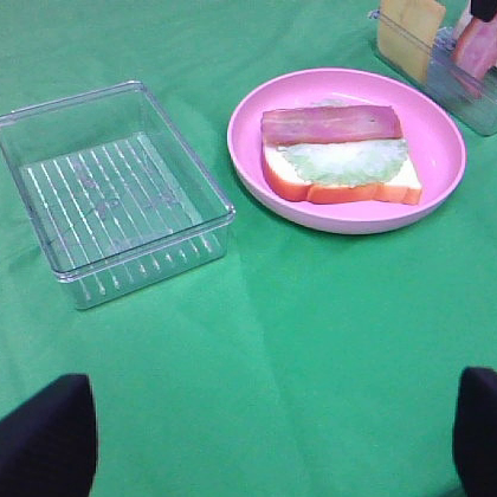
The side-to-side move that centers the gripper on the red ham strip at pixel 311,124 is 4.1 centimetres to the right.
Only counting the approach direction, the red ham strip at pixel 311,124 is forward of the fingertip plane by 43.6 centimetres.
